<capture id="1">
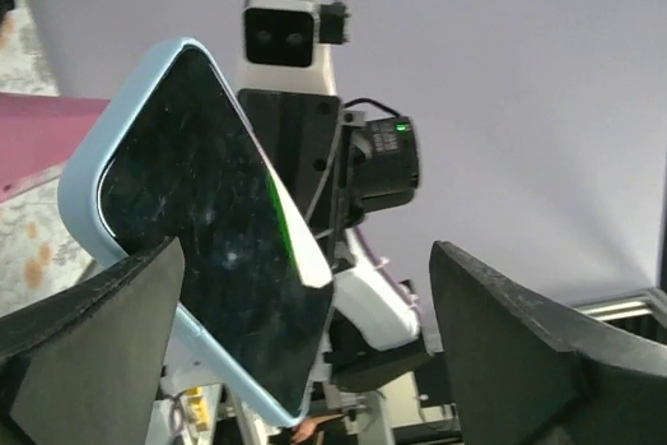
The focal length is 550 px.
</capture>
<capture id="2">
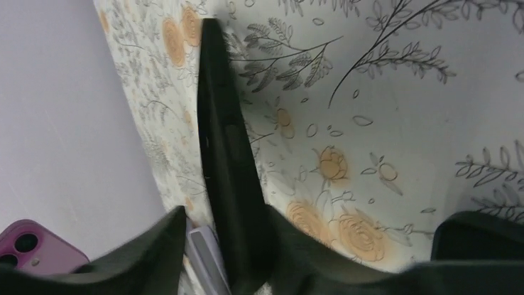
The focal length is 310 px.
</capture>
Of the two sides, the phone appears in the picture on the left.
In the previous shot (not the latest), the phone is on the left.
